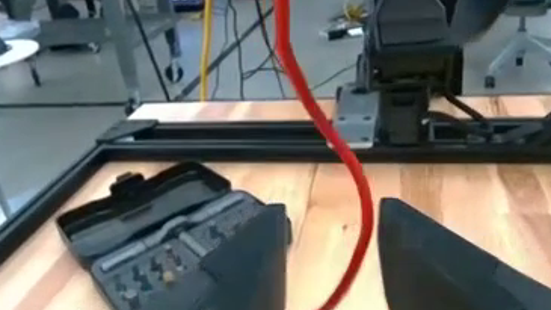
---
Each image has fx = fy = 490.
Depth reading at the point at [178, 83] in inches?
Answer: Roughly 119.5 in.
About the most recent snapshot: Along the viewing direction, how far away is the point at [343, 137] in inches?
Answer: The camera is 22.1 in from the point at [343, 137].
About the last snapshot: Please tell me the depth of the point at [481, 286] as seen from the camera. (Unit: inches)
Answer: 2.6 in.
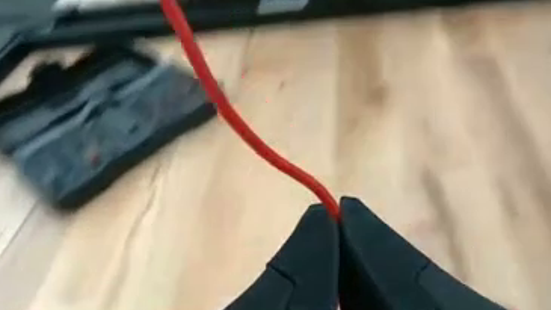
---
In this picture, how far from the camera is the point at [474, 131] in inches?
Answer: Its depth is about 13.3 in.
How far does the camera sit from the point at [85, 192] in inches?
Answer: Estimated at 13.8 in.
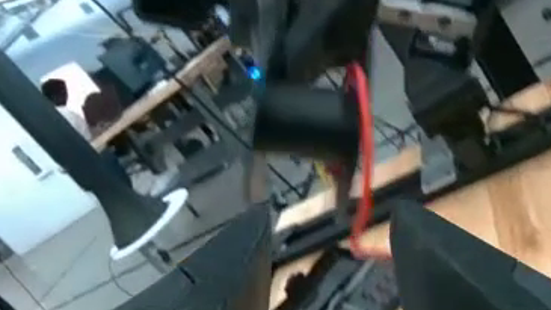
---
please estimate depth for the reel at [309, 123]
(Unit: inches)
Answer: Maybe 6.4 in.
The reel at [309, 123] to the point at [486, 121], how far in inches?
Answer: About 23.4 in apart.
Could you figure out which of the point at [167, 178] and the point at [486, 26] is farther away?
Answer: I think the point at [167, 178].
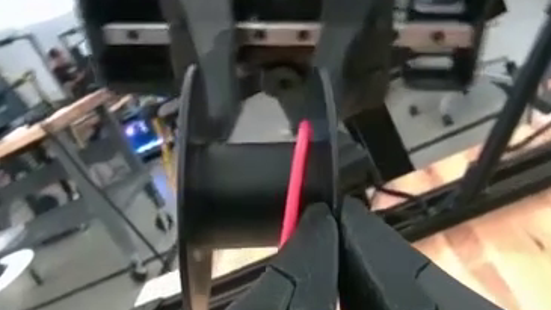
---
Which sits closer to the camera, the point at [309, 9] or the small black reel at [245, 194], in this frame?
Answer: The small black reel at [245, 194] is in front.
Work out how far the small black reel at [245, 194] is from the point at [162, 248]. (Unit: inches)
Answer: It's about 118.2 in.
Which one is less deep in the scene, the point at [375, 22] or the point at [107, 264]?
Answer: The point at [375, 22] is the nearer one.
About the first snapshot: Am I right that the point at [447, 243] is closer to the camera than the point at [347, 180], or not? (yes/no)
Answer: Yes.
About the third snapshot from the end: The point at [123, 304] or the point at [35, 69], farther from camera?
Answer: The point at [35, 69], it's more distant.
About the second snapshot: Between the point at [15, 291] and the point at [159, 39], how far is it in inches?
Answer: Close to 12.1 in.
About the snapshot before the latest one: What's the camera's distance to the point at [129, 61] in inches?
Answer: The camera is 155.2 in from the point at [129, 61].
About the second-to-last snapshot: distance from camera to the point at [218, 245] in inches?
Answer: Roughly 3.1 in from the viewpoint.
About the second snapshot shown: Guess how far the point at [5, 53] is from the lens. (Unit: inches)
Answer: 21.2 in, roughly.
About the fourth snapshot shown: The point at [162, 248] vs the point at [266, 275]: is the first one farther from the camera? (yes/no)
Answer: Yes.
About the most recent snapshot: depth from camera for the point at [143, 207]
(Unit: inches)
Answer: Somewhere near 131.1 in.
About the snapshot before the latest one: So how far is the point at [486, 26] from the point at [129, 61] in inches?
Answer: 156.5 in or so.
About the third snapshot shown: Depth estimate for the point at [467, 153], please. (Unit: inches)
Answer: Looks like 24.9 in.
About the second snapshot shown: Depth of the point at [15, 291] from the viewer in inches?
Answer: I'd say 12.0 in.
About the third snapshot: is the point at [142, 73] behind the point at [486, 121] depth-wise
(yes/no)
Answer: Yes.
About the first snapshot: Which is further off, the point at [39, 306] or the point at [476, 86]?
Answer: The point at [476, 86], it's more distant.
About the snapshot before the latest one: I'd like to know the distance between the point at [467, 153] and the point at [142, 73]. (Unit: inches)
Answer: The distance is about 143.1 in.
